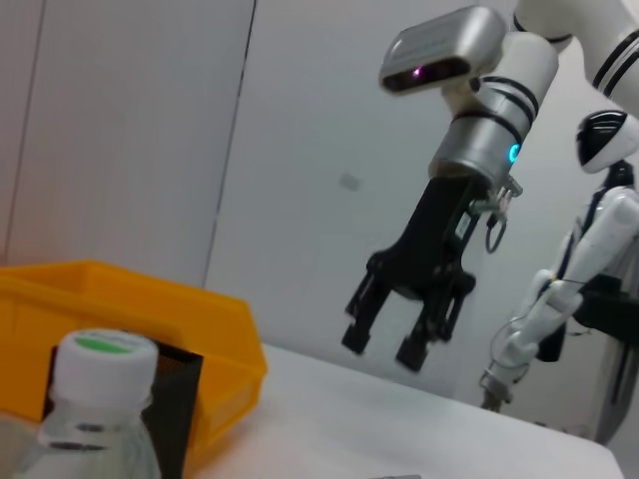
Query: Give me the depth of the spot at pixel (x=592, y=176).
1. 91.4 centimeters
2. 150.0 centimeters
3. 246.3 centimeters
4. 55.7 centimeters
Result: 3
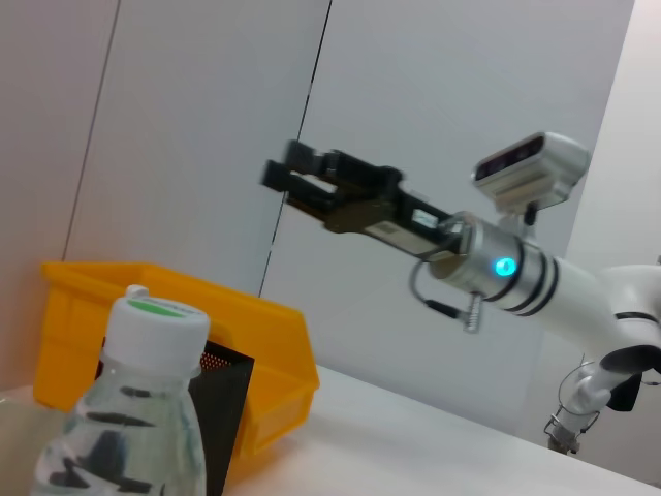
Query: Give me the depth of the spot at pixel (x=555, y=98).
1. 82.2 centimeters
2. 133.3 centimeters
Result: 1
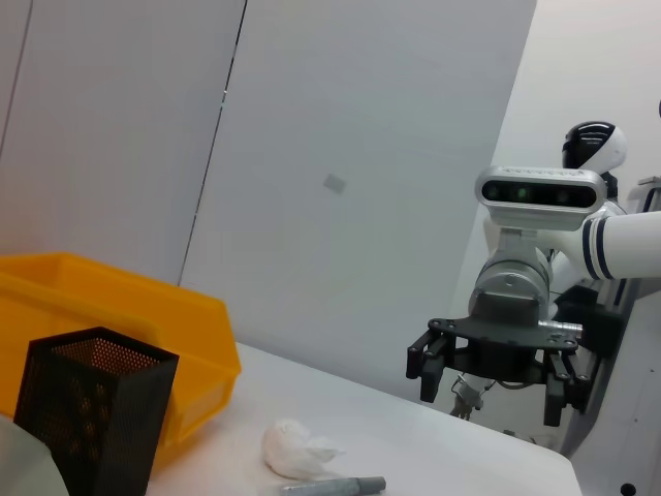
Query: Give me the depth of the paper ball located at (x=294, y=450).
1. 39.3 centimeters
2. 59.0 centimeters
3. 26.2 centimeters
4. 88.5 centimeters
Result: 2
